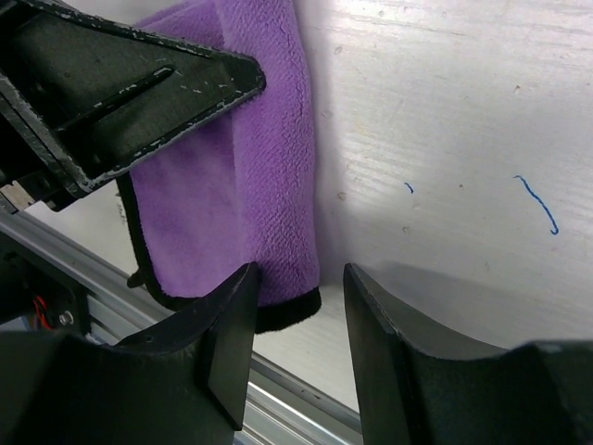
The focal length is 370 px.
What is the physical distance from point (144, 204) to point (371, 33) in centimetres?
14.2

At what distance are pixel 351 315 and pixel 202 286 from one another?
10.2 cm

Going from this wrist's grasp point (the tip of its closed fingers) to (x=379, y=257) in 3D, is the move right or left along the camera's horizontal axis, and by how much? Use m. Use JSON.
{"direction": "right", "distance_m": 0.035}

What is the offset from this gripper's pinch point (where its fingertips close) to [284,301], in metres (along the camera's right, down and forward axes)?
(-0.007, 0.014, 0.011)

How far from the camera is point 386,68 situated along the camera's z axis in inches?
5.37

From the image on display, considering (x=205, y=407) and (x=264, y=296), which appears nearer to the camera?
(x=205, y=407)

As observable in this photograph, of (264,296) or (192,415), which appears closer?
(192,415)

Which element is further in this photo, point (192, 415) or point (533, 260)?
point (533, 260)

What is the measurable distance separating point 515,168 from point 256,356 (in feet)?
0.59

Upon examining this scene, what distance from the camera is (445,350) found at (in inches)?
2.49

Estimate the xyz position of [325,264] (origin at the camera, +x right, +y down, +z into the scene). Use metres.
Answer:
(0.011, 0.018, 0.179)

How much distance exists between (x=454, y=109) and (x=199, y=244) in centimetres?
13.7

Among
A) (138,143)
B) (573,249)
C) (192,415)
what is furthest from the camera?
(138,143)

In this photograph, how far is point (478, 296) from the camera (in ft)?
0.47

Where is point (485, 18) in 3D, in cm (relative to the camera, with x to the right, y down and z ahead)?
(5.8, -6.8, 11.6)

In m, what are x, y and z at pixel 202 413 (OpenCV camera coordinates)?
(-0.020, 0.036, 0.070)

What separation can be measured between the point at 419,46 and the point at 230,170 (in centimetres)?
9.5

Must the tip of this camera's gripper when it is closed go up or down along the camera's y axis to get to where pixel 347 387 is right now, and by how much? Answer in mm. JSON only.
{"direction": "down", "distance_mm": 67}

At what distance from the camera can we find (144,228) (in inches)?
8.04

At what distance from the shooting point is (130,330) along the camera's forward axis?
0.989ft

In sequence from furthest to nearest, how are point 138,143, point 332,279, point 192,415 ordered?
point 332,279
point 138,143
point 192,415

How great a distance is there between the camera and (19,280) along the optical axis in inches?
13.35

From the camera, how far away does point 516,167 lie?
123 mm

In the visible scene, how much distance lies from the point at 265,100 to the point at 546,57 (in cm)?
9.7

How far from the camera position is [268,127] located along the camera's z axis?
0.15m

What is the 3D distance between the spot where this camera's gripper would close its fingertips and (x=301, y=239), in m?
0.01

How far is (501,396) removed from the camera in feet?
0.13
